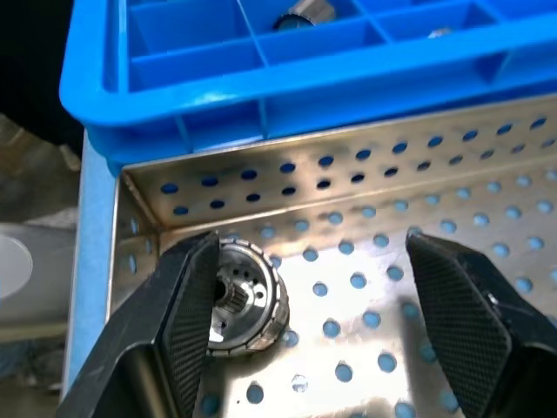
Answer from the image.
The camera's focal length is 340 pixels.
- Locate the blue tray and estimate the distance from the camera (centimeters).
- (262, 78), 10.1 centimetres
- Estimate how far from the lens the point at (202, 263) is.
- 8.2 centimetres
- Based on this photo, what's the distance between the point at (214, 342) and the point at (80, 250)?
- 7.5 centimetres
